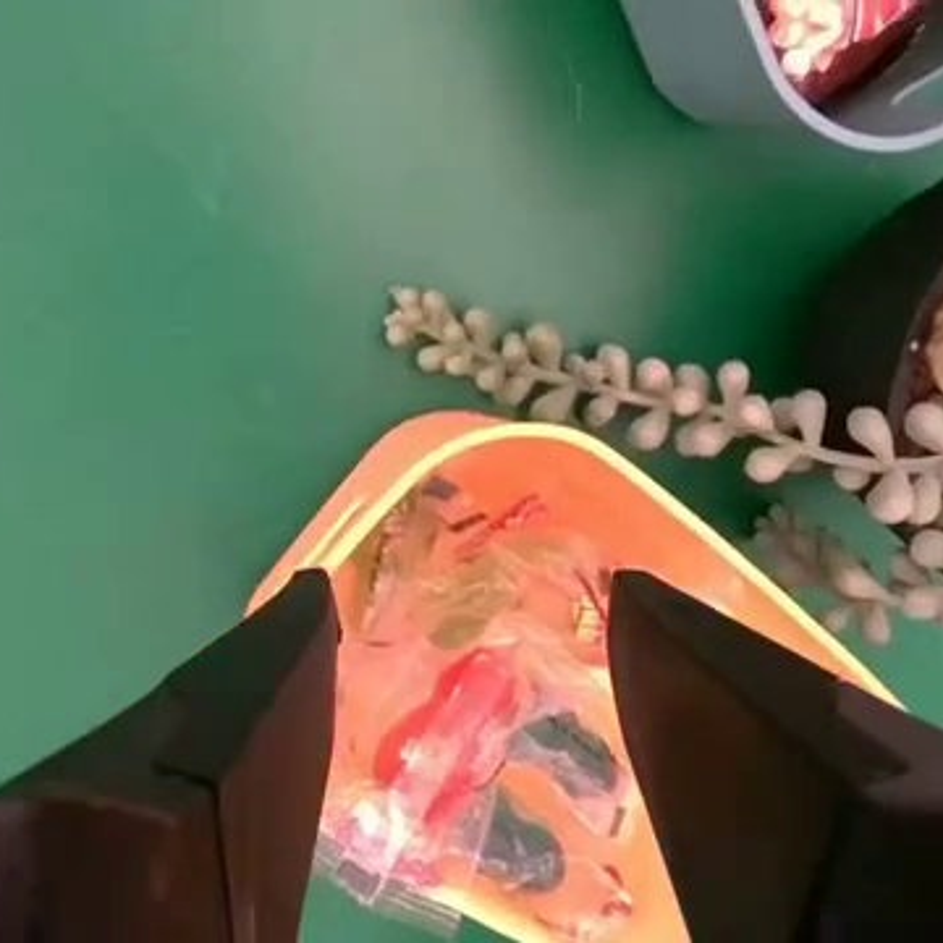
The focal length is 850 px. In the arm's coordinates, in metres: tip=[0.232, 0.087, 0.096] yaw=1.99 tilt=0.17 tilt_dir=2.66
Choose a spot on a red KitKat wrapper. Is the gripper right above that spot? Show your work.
Red KitKat wrapper: at (839, 37)
Spot straight below the gripper: (395, 458)
Gap right in the image ~ 0.081 m
Gap up in the image ~ 0.086 m
Image right, in the arm's axes = (cos(yaw), sin(yaw)) = (cos(1.99), sin(1.99)) = (-0.407, 0.913)
Image up, in the arm's axes = (-sin(yaw), cos(yaw)) = (-0.913, -0.407)
Move = gap right * image right + gap up * image up = 0.081 * (-0.407, 0.913) + 0.086 * (-0.913, -0.407) = (-0.111, 0.039) m
Goal = tip + move = (0.232, 0.087) + (-0.111, 0.039) = (0.121, 0.126) m
Length of the move = sqrt((-0.111)**2 + 0.039**2) = 0.118 m
Lined up (within 0.02 m)? 0.118 >= 0.02, so no
